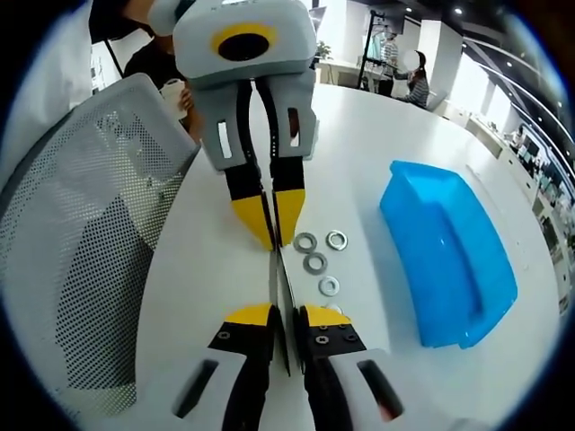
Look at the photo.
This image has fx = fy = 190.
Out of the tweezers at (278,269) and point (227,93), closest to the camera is point (227,93).
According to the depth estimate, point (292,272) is 13.9 centimeters from the camera.
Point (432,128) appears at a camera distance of 40.8 centimeters.
